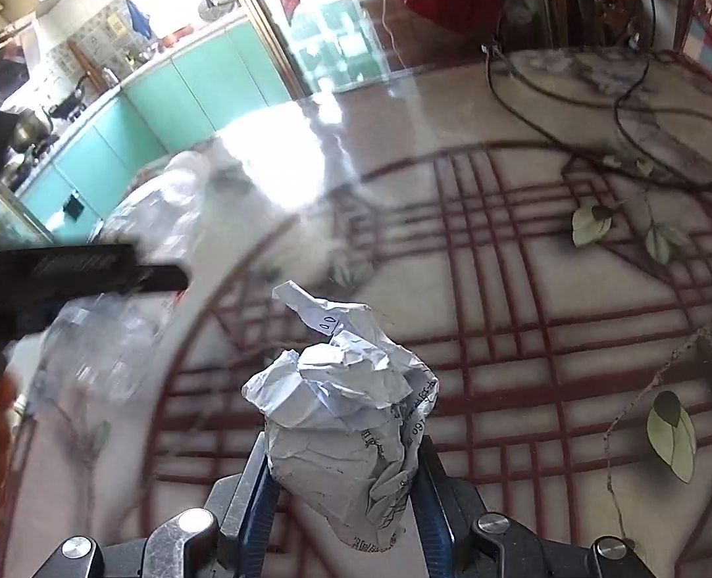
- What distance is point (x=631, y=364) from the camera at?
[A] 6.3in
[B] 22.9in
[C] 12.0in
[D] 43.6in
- [A]
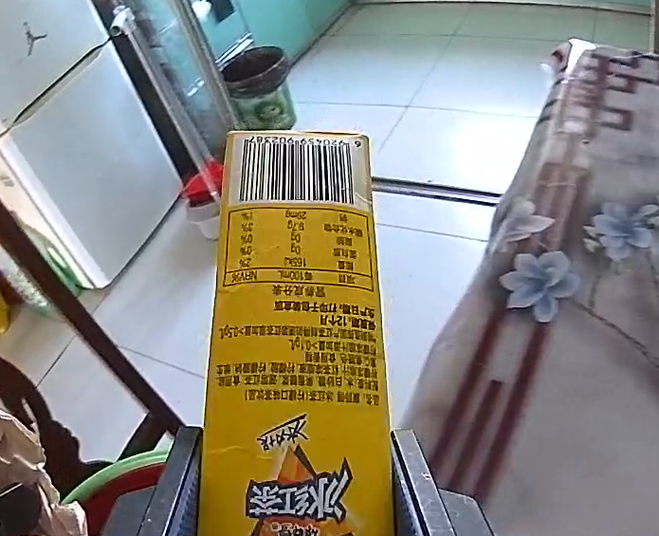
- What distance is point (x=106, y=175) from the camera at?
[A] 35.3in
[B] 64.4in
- [B]
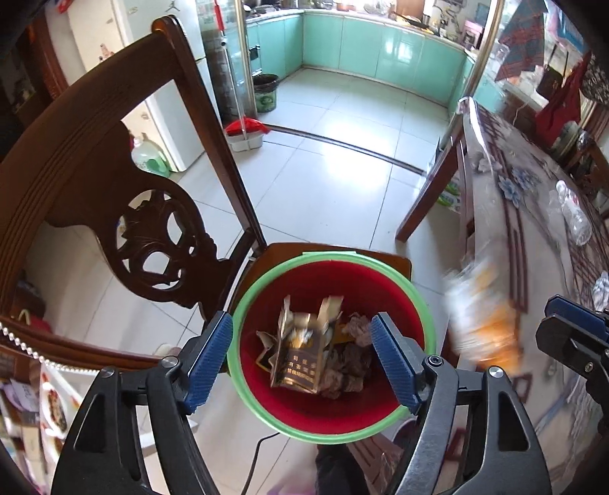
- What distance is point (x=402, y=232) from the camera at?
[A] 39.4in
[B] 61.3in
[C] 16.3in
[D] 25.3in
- [A]
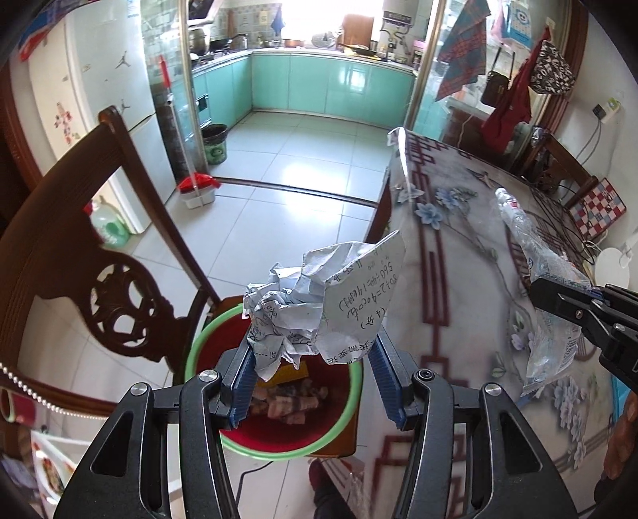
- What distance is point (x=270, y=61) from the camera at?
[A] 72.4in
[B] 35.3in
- [A]
